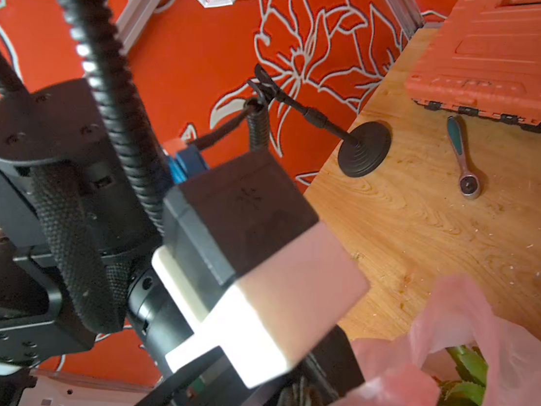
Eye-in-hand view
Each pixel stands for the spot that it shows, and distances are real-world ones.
straight-line distance the point at (518,195) to the point at (525,281): 4.3in
the point at (443,143) z distance from camera: 20.6in
the point at (525,281) observed depth: 13.9in
measured distance the point at (420,29) to the point at (279,75): 12.8in
depth excess of the point at (279,75) over the point at (518,195): 10.8in
viewer distance to the point at (390,274): 19.2in
the point at (390,274) → the point at (443,143) length: 8.8in
